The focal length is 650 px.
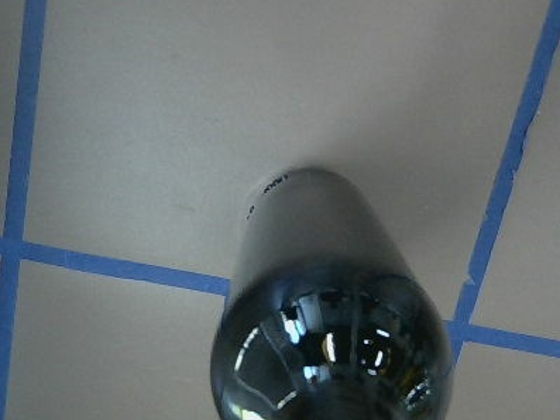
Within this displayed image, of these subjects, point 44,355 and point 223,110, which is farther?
point 44,355

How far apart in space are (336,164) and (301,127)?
0.084 ft

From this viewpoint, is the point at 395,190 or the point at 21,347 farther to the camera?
the point at 21,347

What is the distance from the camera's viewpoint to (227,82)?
0.319 meters

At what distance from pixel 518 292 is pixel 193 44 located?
0.212 meters

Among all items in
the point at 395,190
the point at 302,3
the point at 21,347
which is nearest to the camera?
the point at 302,3

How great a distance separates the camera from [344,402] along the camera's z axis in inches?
6.10

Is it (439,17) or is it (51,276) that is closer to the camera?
(439,17)

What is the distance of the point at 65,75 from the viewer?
0.320 meters

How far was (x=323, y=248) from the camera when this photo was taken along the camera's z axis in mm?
201

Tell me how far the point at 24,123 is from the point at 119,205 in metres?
0.060

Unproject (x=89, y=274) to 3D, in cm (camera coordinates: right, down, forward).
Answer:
(-10.1, 3.4, 34.7)

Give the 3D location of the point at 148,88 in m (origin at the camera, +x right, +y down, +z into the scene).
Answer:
(-0.064, -0.059, 0.321)

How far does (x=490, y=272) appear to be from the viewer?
13.52 inches

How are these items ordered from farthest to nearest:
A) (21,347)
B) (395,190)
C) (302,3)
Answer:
(21,347) > (395,190) > (302,3)

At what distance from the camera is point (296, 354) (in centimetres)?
17.1

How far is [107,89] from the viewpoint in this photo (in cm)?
32.1

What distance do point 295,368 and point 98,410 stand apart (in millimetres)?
237

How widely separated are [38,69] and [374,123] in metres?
0.165

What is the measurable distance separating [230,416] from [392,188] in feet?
0.597

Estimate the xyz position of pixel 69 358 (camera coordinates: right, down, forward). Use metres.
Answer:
(-0.115, 0.082, 0.360)

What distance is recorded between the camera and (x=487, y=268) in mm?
343

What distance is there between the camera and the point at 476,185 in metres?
0.331
